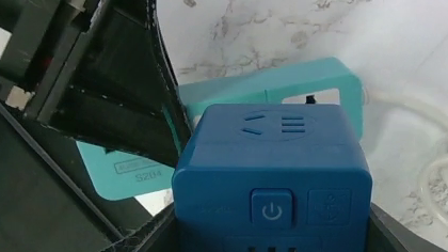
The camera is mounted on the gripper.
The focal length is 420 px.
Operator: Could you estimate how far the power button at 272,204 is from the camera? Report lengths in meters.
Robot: 0.122 meters.
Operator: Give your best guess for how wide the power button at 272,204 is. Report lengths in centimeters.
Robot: 1.2 centimeters.
